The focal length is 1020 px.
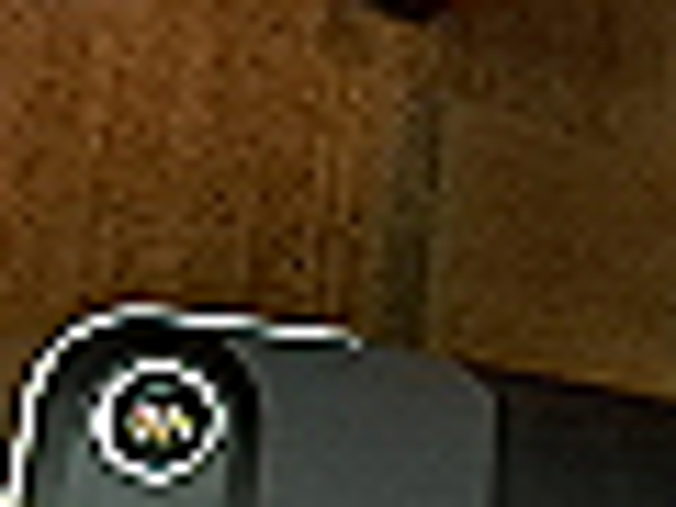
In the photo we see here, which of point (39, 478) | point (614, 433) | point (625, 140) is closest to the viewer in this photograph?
point (39, 478)

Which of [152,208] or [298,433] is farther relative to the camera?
[152,208]

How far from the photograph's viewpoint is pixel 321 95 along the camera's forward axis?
88.2cm

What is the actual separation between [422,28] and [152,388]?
0.54m

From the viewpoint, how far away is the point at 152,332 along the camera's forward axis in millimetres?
501

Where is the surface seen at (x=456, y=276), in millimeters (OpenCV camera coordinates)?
(103, 19, 887)

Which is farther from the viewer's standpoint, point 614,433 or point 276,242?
point 276,242

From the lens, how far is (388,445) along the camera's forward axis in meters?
0.51

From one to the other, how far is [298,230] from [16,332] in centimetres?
21.5

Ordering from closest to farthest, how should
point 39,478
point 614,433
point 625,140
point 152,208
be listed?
point 39,478
point 614,433
point 152,208
point 625,140

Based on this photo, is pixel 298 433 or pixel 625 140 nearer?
pixel 298 433

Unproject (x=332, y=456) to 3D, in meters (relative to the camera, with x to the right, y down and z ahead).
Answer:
(-0.002, 0.099, 0.505)

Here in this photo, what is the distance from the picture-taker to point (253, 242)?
83.5 centimetres

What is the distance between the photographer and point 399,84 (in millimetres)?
908

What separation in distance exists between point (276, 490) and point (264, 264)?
0.35 metres

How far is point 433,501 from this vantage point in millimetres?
513

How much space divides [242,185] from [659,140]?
0.42 m

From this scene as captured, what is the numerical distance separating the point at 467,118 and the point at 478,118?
0.01 meters

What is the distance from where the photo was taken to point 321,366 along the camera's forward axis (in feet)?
1.69

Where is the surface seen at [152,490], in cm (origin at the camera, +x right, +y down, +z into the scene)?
(-8.1, 10.7, 48.0)

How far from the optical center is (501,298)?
89.6cm

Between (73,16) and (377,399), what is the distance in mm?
453

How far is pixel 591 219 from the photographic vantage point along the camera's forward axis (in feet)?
3.10
